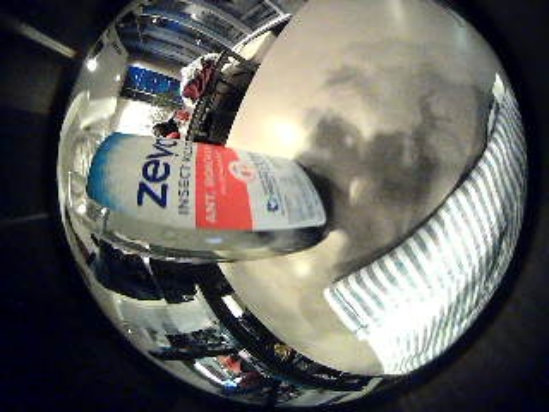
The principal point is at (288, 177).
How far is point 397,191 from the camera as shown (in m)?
0.09

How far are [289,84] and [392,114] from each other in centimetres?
15.4

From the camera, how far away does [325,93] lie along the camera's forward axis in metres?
0.14

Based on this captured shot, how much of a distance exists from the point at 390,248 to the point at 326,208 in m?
0.07

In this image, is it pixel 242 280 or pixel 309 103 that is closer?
pixel 309 103

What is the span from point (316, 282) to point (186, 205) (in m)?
0.15

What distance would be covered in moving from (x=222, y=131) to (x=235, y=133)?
190.5 centimetres

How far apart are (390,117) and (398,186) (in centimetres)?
6.3

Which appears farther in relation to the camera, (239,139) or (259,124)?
(239,139)

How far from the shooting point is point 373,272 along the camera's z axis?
79 millimetres

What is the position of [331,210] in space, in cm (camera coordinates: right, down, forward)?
(3.9, 3.6, 11.8)

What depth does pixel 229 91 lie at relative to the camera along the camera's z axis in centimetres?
187.4

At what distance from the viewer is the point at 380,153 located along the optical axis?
0.10m

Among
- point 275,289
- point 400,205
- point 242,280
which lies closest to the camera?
point 400,205

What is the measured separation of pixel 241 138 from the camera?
0.23 m

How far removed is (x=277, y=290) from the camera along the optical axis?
5.78 inches

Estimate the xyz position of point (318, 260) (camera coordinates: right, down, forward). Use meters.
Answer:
(0.028, 0.092, 0.119)

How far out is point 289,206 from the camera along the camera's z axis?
3.46 inches

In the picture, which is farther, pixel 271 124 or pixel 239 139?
pixel 239 139

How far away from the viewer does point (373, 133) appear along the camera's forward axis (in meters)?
0.10

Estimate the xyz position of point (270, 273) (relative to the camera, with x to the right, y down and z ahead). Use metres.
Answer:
(-0.032, 0.149, 0.158)

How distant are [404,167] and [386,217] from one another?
43 millimetres

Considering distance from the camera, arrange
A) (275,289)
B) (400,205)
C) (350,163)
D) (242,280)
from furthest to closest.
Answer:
(242,280)
(275,289)
(350,163)
(400,205)
